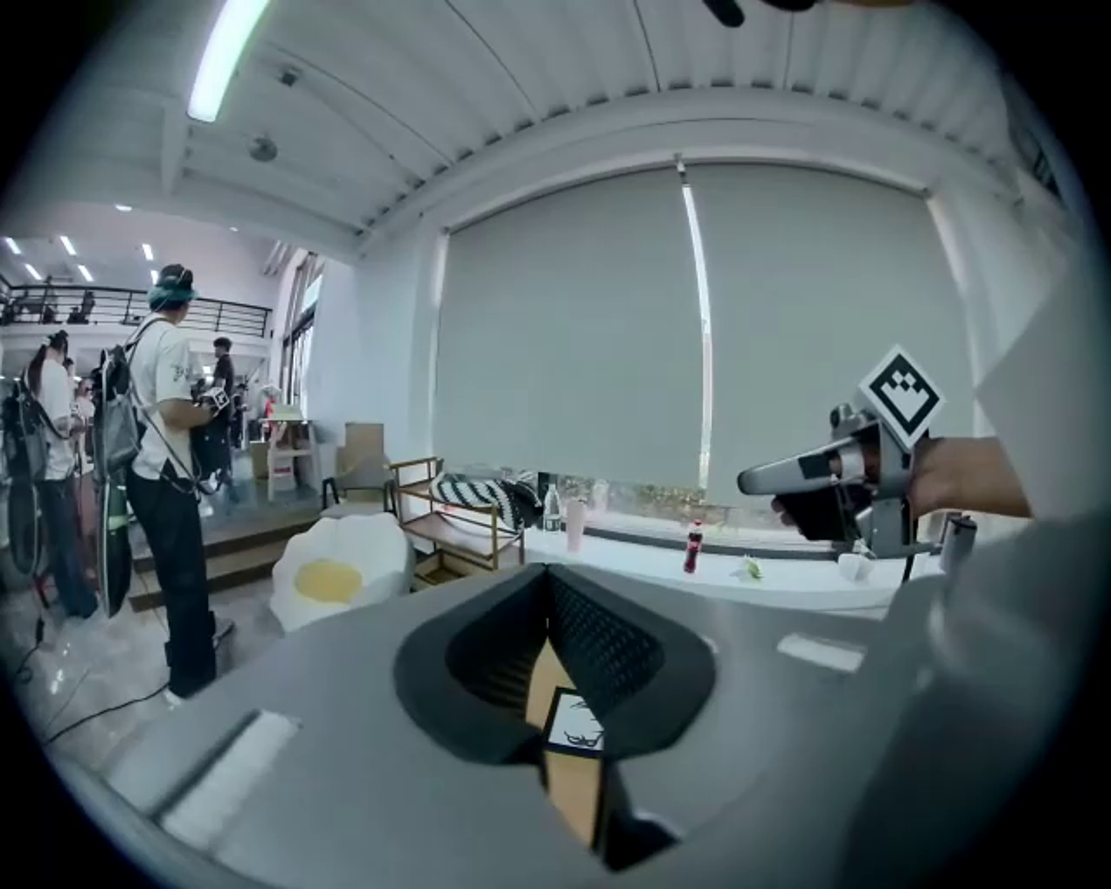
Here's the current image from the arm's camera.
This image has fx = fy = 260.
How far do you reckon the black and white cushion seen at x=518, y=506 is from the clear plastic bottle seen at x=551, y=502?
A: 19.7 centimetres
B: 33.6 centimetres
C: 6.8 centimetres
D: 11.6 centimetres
A
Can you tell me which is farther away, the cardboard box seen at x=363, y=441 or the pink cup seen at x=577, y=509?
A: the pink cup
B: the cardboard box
B
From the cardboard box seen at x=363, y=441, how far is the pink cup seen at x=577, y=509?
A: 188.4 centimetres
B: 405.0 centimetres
A
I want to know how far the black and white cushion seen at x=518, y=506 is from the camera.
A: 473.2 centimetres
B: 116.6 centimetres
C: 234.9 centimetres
B
